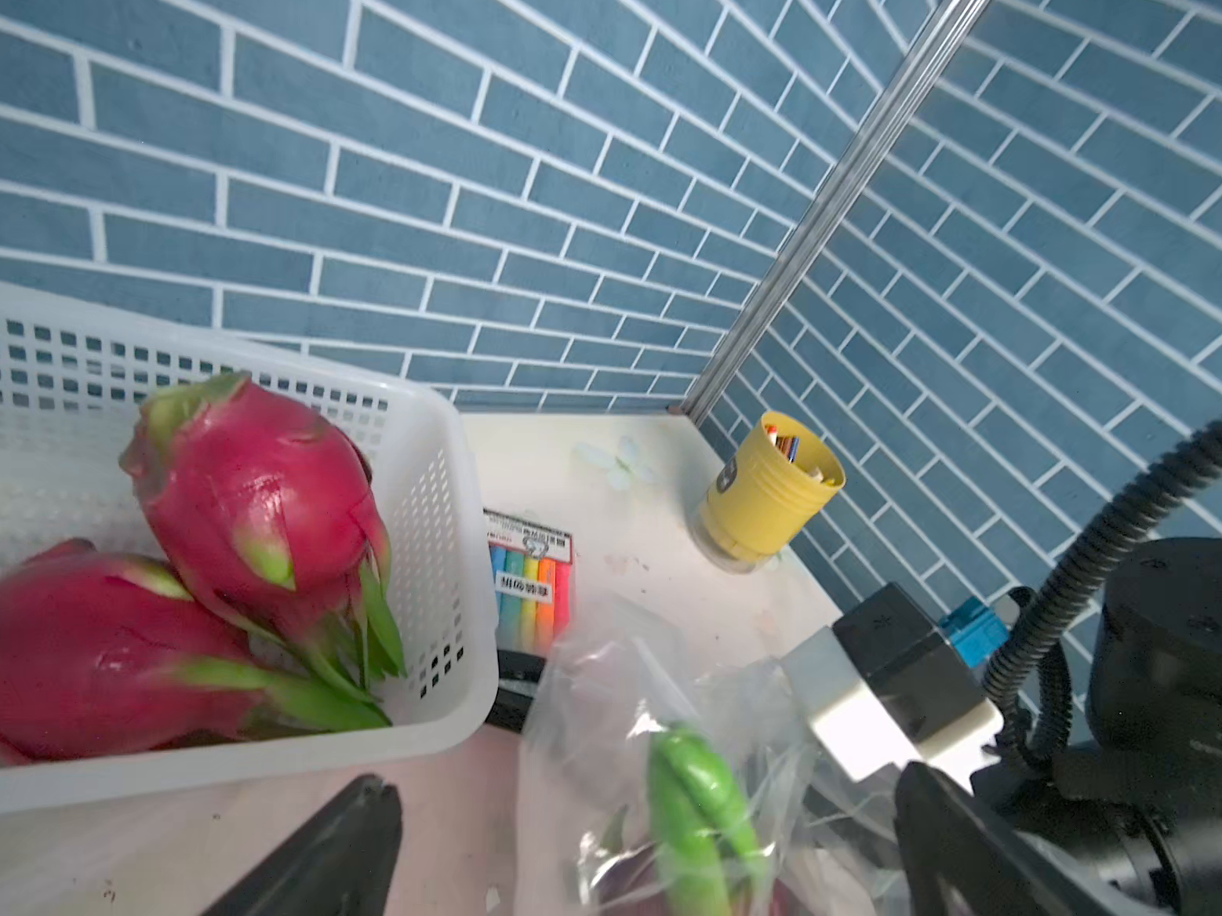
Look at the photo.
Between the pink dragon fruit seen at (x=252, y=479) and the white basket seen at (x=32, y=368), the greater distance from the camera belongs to the white basket.
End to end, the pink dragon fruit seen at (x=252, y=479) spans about 17.7 cm.
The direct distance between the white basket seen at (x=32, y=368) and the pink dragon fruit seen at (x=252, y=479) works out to 20.9 cm.
